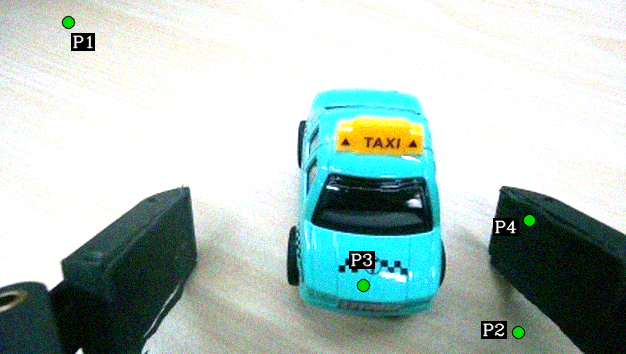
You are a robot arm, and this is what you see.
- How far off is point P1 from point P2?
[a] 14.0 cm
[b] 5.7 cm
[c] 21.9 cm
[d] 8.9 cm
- c
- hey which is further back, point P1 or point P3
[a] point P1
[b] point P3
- a
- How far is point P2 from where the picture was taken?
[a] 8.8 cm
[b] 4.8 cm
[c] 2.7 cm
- a
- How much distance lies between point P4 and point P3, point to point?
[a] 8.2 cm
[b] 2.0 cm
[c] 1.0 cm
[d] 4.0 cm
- d
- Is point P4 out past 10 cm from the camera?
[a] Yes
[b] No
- b
